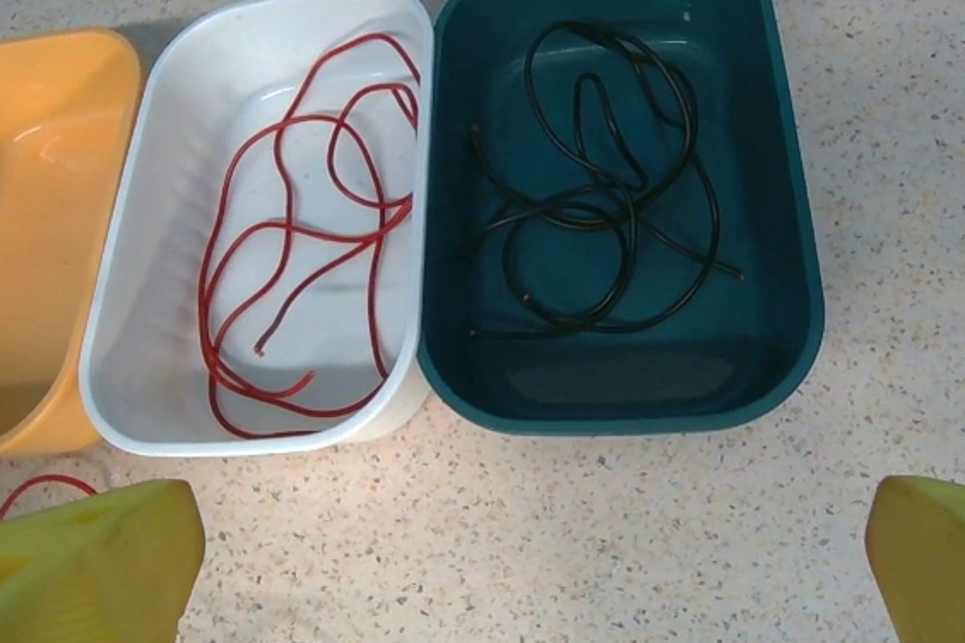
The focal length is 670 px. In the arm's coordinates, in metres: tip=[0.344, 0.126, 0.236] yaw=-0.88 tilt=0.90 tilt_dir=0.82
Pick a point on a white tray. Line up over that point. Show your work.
White tray: pixel (230, 40)
Where the gripper would land: (615, 556)
Offset right in the picture ≈ -0.199 m
Offset up in the picture ≈ 0.271 m
Picture right, in the arm's axes = (cos(yaw), sin(yaw)) = (cos(-0.88), sin(-0.88)) = (0.637, -0.771)
Picture up, in the arm's axes = (-sin(yaw), cos(yaw)) = (0.771, 0.637)
Move = offset right × picture right + offset up × picture up = -0.199 × (0.637, -0.771) + 0.271 × (0.771, 0.637) = (0.082, 0.326) m
Target = tip + move = (0.344, 0.126) + (0.082, 0.326) = (0.426, 0.452) m
Distance to move = √(0.082² + 0.326²) = 0.336 m
Lined up before the move (within 0.02 m)? 0.336 ≥ 0.02, so no
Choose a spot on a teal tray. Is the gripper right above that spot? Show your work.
Teal tray: pixel (779, 194)
Where the gripper would land: (615, 556)
Offset right in the picture ≈ 0.083 m
Offset up in the picture ≈ 0.144 m
Picture right, in the arm's axes = (cos(yaw), sin(yaw)) = (cos(-0.88), sin(-0.88)) = (0.637, -0.771)
Picture up, in the arm's axes = (-sin(yaw), cos(yaw)) = (0.771, 0.637)
Move = offset right × picture right + offset up × picture up = 0.083 × (0.637, -0.771) + 0.144 × (0.771, 0.637) = (0.164, 0.028) m
Target = tip + move = (0.344, 0.126) + (0.164, 0.028) = (0.508, 0.154) m
Distance to move = √(0.164² + 0.028²) = 0.166 m
Lined up (within 0.02 m)? 0.166 ≥ 0.02, so no
